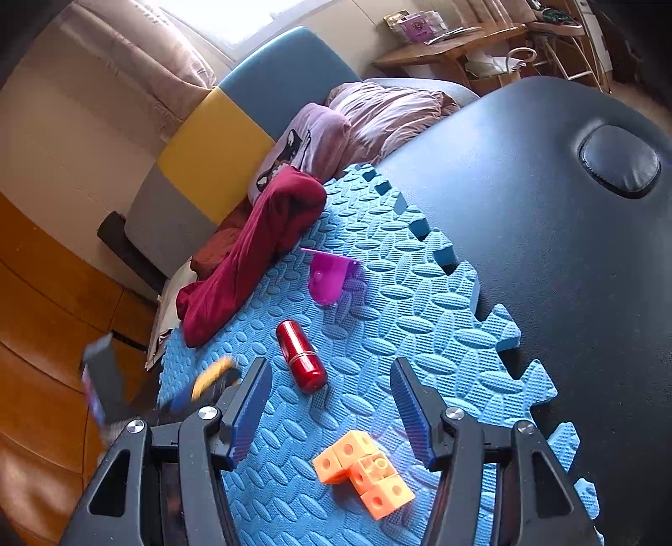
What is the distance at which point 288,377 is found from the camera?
0.229m

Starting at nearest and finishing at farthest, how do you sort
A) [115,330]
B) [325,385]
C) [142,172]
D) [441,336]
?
[441,336], [325,385], [142,172], [115,330]

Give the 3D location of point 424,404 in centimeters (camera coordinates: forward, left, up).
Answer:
(8.2, -3.4, -4.0)

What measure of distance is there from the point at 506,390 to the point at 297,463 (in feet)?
0.535

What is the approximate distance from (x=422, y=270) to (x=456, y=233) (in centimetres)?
5.3

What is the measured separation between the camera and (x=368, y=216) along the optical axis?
272 mm

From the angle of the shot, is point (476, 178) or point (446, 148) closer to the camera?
point (476, 178)

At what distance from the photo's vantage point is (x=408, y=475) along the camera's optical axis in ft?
0.415

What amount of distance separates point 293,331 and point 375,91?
21.29 inches

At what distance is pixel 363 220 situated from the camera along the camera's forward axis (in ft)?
0.899

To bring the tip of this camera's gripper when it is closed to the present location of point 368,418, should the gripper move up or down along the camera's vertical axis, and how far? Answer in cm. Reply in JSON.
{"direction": "down", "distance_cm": 5.1}

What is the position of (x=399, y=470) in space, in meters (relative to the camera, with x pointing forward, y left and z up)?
(0.131, -0.044, -0.112)

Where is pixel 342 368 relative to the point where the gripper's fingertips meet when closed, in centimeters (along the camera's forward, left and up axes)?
(7.0, -0.8, -2.3)

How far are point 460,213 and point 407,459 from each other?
0.694ft

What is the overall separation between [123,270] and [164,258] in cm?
56.9

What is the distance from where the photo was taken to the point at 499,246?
0.567 feet

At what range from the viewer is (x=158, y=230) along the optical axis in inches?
34.51

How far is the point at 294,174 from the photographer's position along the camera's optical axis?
280mm

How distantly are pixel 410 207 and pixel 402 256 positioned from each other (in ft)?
0.203

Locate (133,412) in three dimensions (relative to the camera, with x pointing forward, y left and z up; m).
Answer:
(0.568, 0.616, -0.373)

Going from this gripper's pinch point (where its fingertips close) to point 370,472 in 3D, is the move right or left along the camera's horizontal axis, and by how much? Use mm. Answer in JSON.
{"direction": "right", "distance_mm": 22}

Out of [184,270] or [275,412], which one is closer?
[275,412]

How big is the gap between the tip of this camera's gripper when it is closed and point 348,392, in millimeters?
69

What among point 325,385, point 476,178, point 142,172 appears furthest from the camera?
point 142,172

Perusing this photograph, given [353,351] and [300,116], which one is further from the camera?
[300,116]

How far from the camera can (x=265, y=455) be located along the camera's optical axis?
0.651 feet

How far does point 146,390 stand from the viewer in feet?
1.769
